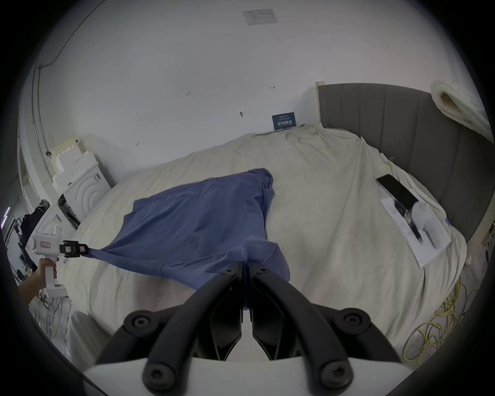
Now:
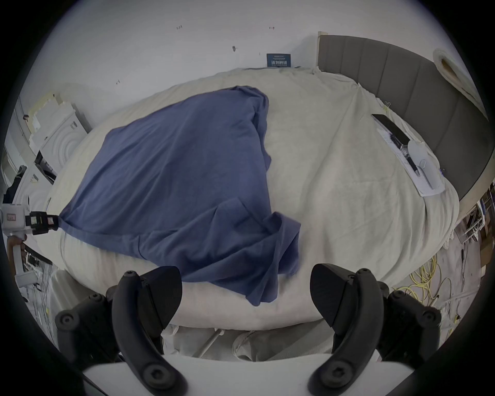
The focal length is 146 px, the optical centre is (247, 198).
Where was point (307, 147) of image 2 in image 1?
[311, 249]
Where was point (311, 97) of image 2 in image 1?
[317, 176]
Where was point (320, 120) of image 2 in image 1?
[325, 210]
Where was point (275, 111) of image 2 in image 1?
[284, 205]
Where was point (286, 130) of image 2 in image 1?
[293, 230]
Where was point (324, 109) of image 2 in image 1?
[329, 192]
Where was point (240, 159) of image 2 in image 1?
hidden
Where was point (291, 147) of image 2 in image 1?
[297, 251]
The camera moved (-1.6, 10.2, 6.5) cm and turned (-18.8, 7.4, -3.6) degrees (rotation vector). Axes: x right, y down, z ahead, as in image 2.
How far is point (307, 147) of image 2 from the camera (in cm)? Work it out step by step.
In image 1: (311, 249)
Lens distortion: too large to triangulate
Depth by eye ≈ 22.3 cm
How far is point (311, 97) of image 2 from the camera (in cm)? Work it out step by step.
In image 1: (317, 176)
Lens distortion: too large to triangulate
Depth by eye ≈ 33.3 cm
